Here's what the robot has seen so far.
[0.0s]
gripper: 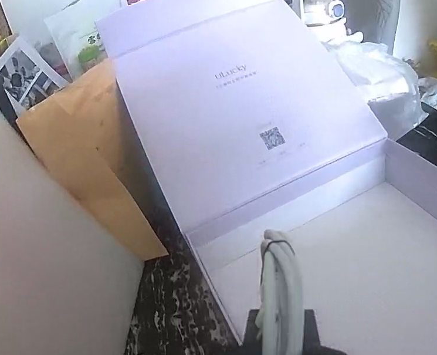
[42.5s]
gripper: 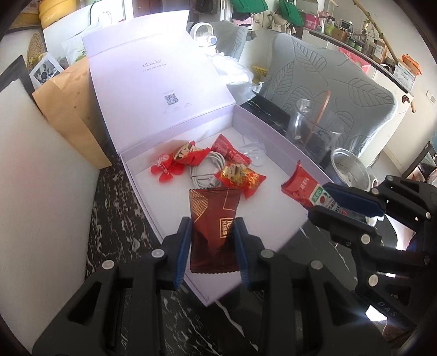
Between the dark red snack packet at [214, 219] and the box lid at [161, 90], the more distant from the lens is the box lid.
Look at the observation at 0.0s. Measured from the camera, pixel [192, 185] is 32.2 centimeters away.
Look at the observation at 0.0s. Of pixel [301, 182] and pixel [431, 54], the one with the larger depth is pixel [431, 54].
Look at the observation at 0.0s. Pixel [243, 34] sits 39.0 centimeters from the camera.
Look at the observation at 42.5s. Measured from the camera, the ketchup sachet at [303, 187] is 11.3 centimeters away.
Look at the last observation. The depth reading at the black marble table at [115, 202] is 23.3 centimeters.
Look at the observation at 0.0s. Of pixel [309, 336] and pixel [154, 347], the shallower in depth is pixel [309, 336].
